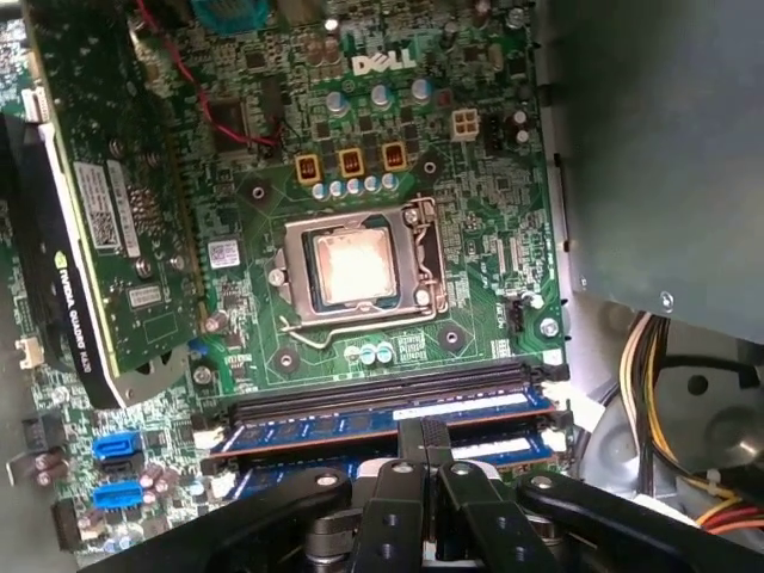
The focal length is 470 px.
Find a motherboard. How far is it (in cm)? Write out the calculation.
Location: (325, 220)
Edges: (9, 284), (550, 229)
Size in pixels = sqrt((550 - 9)^2 + (284 - 229)^2) = 544 px
Real size: about 24.2 cm
Depth = focal length * real size / size in pixels = 470 * 24.2 / 544 = 20.9 cm
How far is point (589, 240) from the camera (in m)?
0.19
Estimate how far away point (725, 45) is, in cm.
10.5
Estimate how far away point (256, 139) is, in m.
0.19
